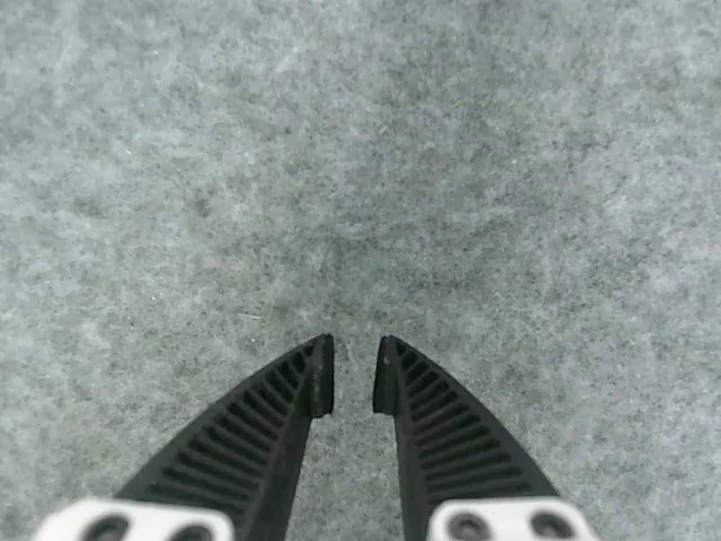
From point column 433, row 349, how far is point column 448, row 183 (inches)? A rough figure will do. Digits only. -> 2
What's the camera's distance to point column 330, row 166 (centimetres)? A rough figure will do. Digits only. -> 15
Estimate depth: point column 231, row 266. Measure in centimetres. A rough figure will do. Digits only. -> 14
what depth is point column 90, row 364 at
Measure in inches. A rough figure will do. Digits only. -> 6
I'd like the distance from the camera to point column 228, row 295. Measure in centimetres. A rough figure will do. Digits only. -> 14
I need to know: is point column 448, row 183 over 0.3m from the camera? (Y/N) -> N
